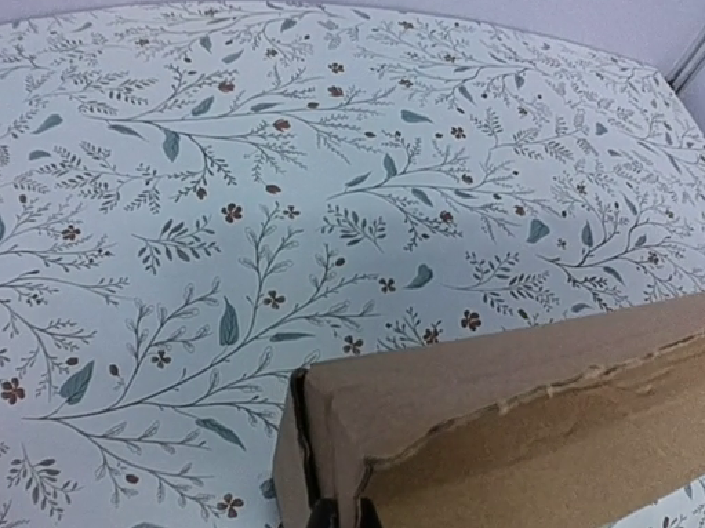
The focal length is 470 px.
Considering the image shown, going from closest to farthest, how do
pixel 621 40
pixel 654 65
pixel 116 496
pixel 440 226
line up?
pixel 116 496
pixel 440 226
pixel 621 40
pixel 654 65

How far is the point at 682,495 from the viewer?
11.76 inches

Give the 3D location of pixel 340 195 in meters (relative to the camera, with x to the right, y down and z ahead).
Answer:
(-0.010, -0.056, 0.378)

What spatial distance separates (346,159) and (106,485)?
0.312 meters

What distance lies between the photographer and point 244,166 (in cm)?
37.5

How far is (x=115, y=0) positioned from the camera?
0.463 metres

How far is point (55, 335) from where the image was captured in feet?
0.902

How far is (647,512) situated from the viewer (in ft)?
0.942

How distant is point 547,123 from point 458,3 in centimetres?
21.5

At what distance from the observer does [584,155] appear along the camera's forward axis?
47.8 centimetres

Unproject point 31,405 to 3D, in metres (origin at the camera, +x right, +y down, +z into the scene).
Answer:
(-0.210, 0.091, 0.248)

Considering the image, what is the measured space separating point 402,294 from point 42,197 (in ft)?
0.982

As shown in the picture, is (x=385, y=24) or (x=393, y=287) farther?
(x=385, y=24)

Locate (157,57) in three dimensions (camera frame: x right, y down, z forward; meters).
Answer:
(-0.199, -0.215, 0.427)

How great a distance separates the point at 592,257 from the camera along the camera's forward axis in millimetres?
402

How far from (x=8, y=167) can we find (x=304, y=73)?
29.7 cm

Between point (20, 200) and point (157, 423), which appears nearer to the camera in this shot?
point (157, 423)

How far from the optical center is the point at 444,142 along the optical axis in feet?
1.423

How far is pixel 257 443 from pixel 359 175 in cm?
23.0

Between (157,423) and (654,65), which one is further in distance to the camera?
(654,65)

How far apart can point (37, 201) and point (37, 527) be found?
247 mm

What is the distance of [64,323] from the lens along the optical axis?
0.920 ft

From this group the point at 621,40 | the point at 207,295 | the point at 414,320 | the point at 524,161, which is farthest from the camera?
the point at 621,40
